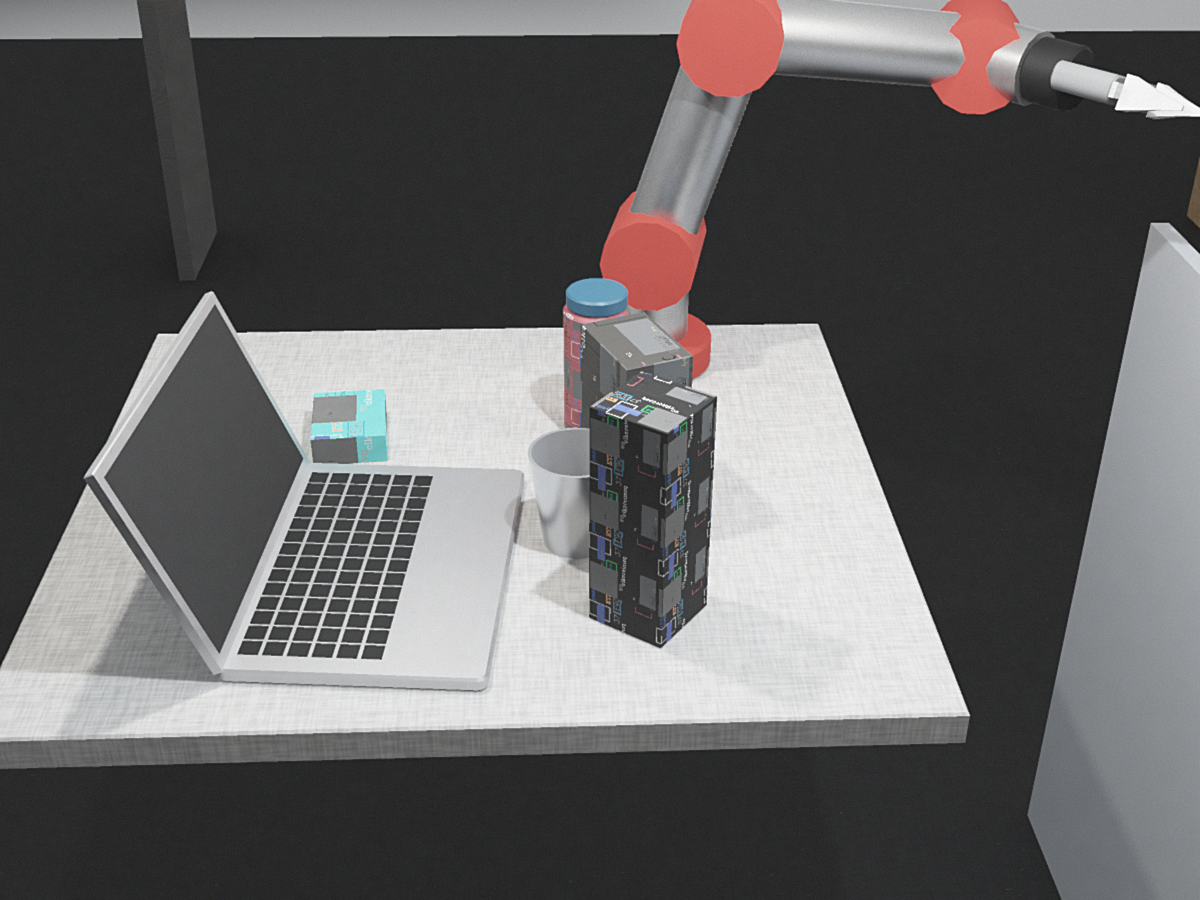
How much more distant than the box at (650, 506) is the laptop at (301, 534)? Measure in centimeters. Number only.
17

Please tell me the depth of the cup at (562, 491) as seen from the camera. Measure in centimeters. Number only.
122

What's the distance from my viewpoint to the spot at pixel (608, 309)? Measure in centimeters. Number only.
135

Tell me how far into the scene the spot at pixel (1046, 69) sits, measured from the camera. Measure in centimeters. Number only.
141

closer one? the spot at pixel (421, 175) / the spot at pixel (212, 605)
spot at pixel (212, 605)

